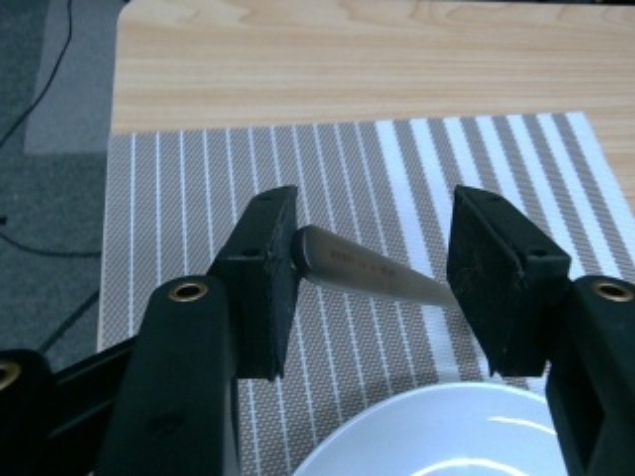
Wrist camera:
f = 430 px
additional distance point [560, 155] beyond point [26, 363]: 201 mm.
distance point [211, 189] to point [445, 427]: 168 mm.
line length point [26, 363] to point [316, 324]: 155 mm.
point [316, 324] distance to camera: 213 mm.
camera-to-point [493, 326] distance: 88 mm.
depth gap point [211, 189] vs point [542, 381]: 33 mm.
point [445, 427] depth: 186 mm.
